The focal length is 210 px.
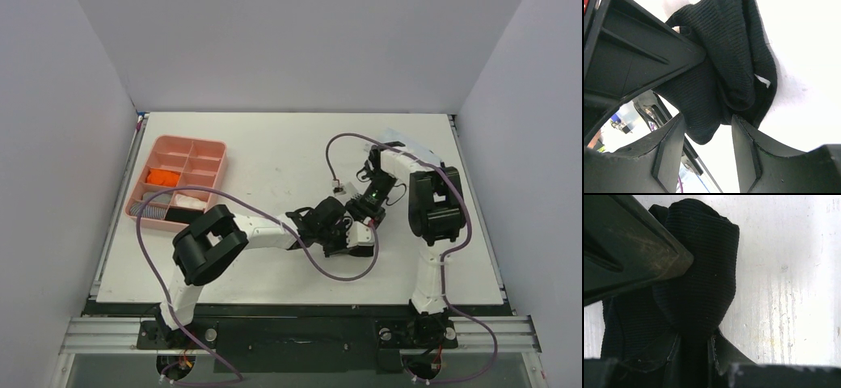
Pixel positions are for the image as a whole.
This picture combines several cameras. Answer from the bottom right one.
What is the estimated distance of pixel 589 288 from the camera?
72mm

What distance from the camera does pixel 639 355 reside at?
78 millimetres

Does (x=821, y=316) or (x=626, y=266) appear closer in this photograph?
(x=626, y=266)

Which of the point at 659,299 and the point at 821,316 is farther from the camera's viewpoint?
the point at 821,316

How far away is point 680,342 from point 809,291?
0.321ft

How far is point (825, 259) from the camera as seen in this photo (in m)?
0.145

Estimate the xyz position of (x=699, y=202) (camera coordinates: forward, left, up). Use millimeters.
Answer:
(106, 6, 44)

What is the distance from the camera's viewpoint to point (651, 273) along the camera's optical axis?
0.086m

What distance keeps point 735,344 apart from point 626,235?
10.6 cm

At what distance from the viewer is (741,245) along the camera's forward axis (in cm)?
14.8

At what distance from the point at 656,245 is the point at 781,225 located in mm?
98

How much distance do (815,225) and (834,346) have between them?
0.084 meters

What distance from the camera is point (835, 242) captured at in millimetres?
145

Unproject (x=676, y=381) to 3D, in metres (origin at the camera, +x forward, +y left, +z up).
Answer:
(0.082, 0.014, -0.036)

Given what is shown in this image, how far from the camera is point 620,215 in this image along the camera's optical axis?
0.223ft

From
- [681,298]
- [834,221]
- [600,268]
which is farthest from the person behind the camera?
[834,221]

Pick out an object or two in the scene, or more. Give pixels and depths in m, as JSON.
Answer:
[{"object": "bunched black underwear", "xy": [704, 267], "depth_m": 0.105}]

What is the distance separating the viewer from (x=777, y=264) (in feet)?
0.482
